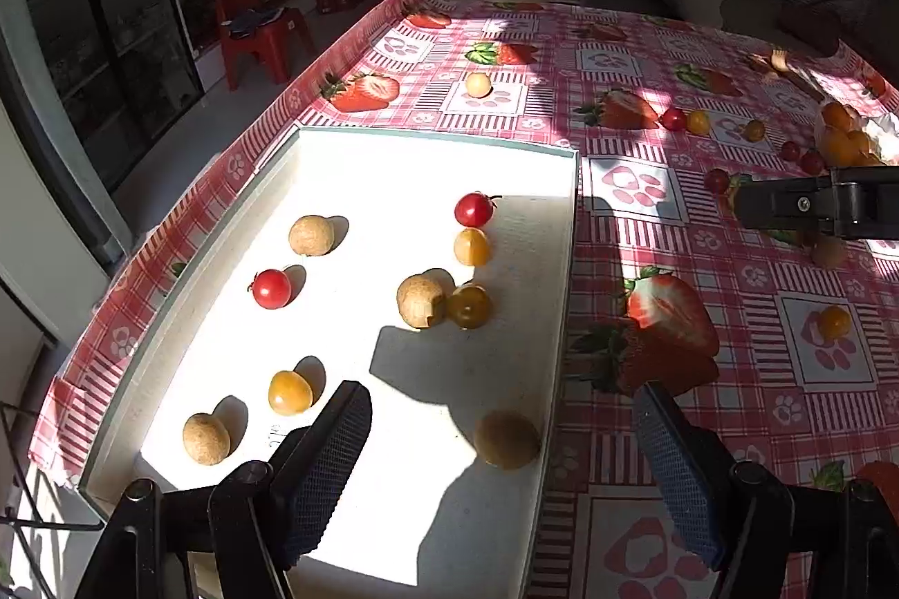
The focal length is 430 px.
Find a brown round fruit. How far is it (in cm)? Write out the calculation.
Pixel: (422, 301)
Opposite edges: (421, 275), (421, 327)
Size in pixels = 327 − 275 = 52 px
Real size ≈ 2.5 cm
Distance = focal length × real size ÷ size in pixels = 430 × 2.5 ÷ 52 = 20.7 cm
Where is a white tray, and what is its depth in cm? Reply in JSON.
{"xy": [411, 588], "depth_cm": 13.3}
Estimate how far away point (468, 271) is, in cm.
23.8
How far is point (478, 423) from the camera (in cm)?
16.5
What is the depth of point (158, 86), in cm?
128.7
